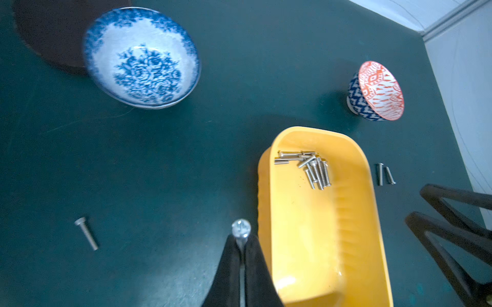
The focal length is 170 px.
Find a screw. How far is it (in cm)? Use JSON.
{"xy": [81, 222], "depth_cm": 17.8}
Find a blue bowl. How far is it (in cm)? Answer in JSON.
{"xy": [141, 55], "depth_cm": 22.4}
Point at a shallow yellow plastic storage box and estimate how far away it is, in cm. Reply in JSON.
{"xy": [320, 229], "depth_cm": 26.7}
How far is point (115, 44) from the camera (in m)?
0.201
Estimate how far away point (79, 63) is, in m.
0.198
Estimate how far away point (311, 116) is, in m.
0.317
